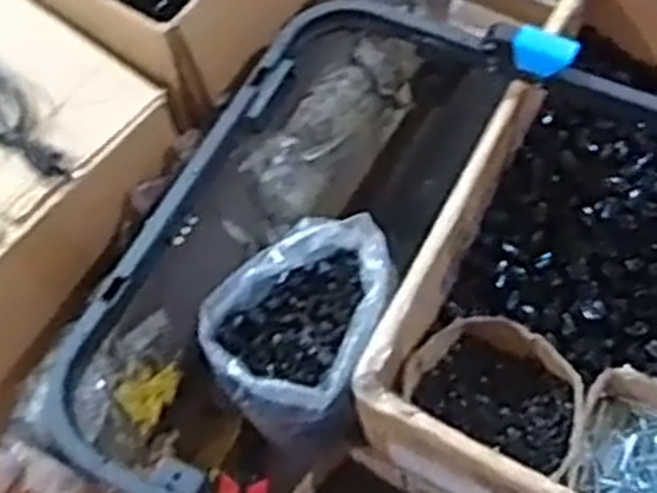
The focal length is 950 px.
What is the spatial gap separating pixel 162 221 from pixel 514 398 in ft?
1.19

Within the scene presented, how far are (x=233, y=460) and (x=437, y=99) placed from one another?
20.28 inches

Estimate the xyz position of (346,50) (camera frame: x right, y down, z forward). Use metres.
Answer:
(0.018, -0.191, 0.917)

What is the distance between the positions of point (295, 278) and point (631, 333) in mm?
333

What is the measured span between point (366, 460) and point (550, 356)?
0.20 metres

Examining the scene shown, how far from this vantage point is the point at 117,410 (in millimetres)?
820

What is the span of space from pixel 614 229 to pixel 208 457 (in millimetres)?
465

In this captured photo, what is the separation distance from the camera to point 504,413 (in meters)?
0.89

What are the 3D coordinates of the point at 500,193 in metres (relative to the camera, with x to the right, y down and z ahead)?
(0.179, -0.055, 0.969)

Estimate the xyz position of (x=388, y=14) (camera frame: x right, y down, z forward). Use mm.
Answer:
(58, -225, 901)

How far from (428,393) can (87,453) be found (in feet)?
1.05

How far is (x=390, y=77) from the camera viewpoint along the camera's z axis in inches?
36.79

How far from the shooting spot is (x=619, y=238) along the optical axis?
36.77 inches

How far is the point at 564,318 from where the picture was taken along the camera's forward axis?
92.7 cm

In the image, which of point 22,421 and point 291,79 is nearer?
point 22,421

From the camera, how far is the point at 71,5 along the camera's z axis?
89.4cm

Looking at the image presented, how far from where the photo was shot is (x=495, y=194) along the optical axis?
0.97m

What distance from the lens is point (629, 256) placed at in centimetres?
92.4

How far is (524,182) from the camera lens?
3.181ft
